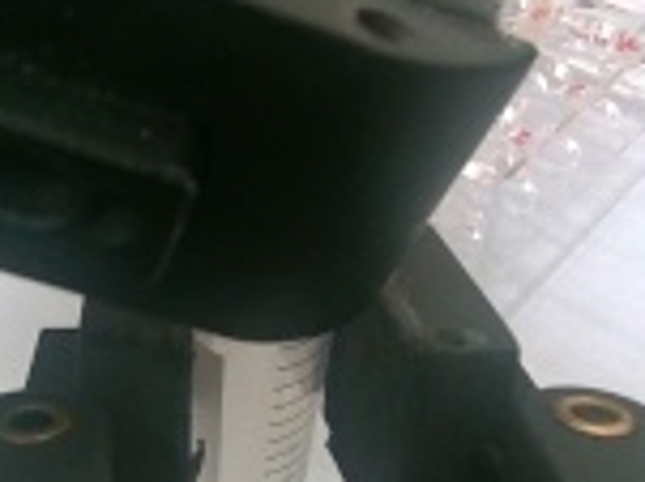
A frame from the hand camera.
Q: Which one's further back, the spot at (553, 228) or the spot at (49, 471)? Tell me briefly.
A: the spot at (553, 228)
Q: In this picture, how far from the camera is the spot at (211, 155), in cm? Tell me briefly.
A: Maybe 6.9 centimeters.
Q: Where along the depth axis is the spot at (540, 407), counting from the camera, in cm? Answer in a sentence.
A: The spot at (540, 407) sits about 7.7 centimeters away.
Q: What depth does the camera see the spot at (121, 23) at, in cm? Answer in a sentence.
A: It's 6.2 centimeters away.
